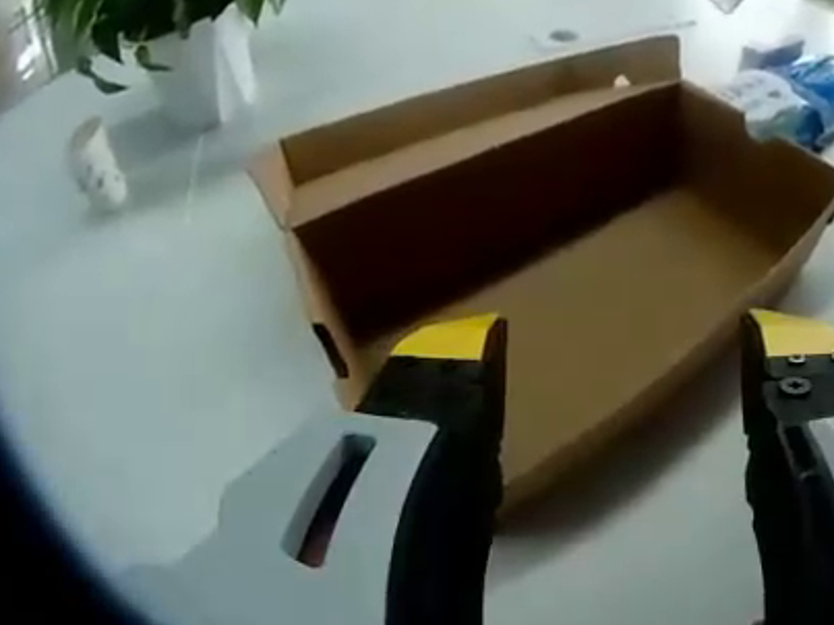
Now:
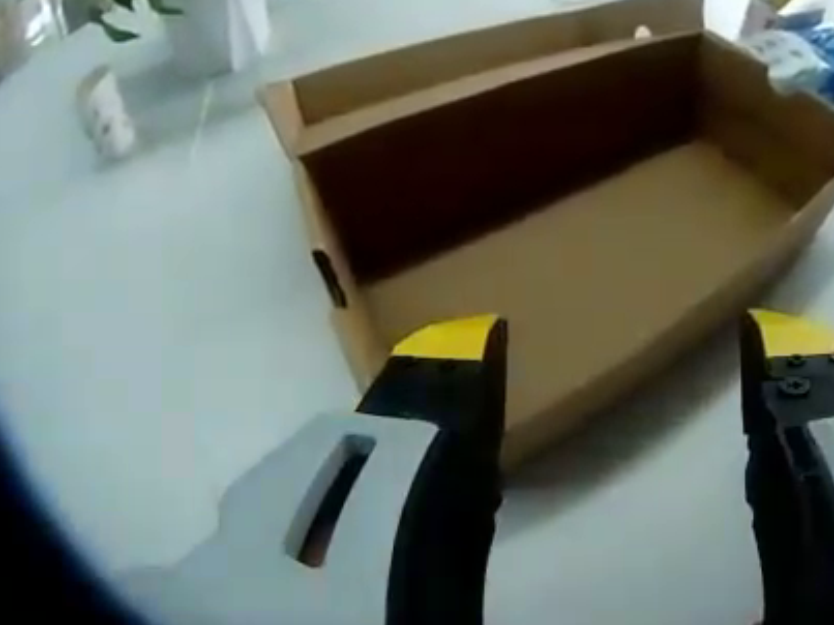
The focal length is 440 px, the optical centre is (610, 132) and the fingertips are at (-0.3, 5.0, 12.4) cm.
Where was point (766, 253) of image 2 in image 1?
[751, 297]
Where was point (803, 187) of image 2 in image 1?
[784, 232]
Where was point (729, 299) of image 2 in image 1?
[717, 343]
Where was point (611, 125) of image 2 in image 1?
[595, 179]
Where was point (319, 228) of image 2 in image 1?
[316, 299]
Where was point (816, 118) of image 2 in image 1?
[793, 164]
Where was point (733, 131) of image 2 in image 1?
[715, 178]
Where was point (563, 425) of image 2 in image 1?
[558, 474]
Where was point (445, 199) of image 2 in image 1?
[437, 260]
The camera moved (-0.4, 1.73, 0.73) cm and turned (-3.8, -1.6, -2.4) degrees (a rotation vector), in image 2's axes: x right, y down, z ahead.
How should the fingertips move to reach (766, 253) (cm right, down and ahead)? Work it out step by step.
Match in image 1: (751, 297)
Lens distortion: too large to triangulate
Estimated depth ≈ 18.9 cm
Right of the camera ≈ 7.2 cm
Down from the camera ≈ 5.6 cm
Offset = (right, down, depth) − fingertips = (7.2, 5.6, 18.9) − (-0.3, 5.0, 12.4) = (7.5, 0.6, 6.5) cm
Between the fingers? no
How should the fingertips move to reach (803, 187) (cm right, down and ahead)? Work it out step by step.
Match in image 1: (784, 232)
Lens distortion: too large to triangulate
Estimated depth ≈ 29.3 cm
Right of the camera ≈ 13.9 cm
Down from the camera ≈ 4.0 cm
Offset = (right, down, depth) − fingertips = (13.9, 4.0, 29.3) − (-0.3, 5.0, 12.4) = (14.2, -1.0, 16.9) cm
Between the fingers? no
